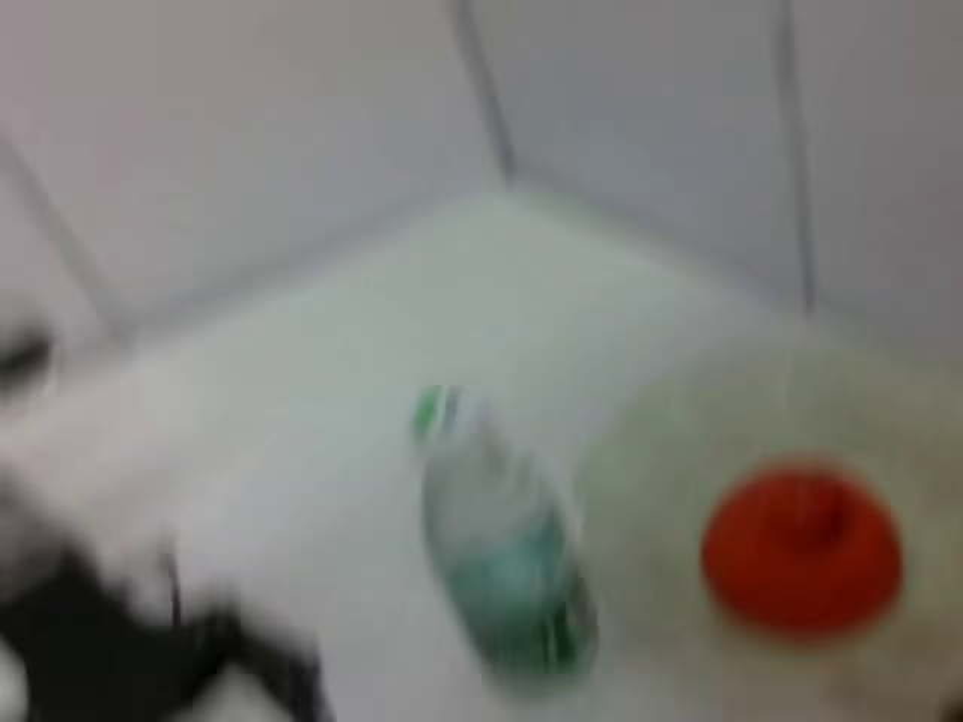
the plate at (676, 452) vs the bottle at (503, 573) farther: the plate
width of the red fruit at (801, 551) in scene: 85 millimetres
